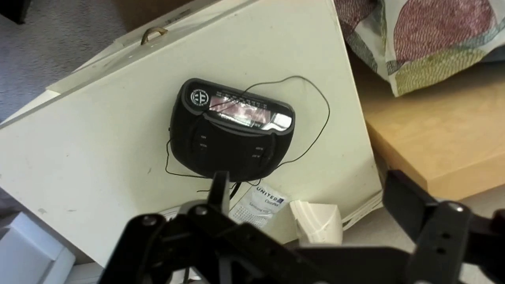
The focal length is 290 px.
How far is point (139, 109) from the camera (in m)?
0.33
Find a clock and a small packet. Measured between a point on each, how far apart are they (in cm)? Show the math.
Clock: pixel (232, 132), depth: about 30.8 cm
Small packet: pixel (260, 203), depth: about 42.9 cm
Difference in the image plane: about 10.5 cm
Depth difference = 42.9 - 30.8 = 12.1 cm
Total distance = sqrt(difference in the image plane^2 + depth difference^2) = sqrt(10.5^2 + 12.1^2) = 16.0 cm
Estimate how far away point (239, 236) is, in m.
0.09
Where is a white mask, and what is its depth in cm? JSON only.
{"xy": [319, 221], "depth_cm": 40.6}
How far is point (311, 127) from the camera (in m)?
0.38
